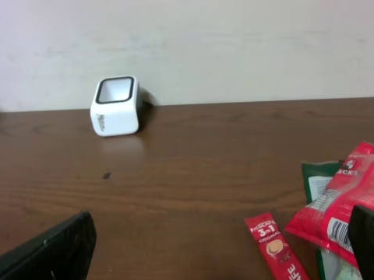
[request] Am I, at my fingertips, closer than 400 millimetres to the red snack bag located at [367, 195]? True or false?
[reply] True
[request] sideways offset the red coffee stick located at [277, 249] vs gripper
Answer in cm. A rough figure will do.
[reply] 6 centimetres right
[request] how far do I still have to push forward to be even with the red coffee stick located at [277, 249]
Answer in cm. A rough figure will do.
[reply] 12 centimetres
